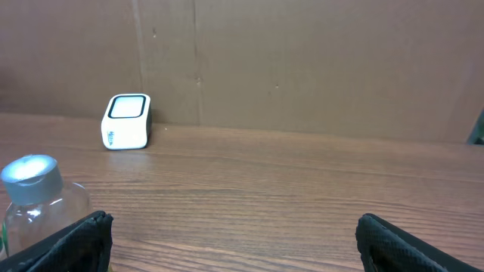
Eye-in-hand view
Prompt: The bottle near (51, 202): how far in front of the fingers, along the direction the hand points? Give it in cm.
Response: 6.9 cm along the approach axis.

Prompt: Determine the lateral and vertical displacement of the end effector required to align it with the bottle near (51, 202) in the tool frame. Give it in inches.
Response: Aligning the claw with the bottle near (51, 202) in gripper coordinates takes 5.5 in to the left and 1.9 in down.

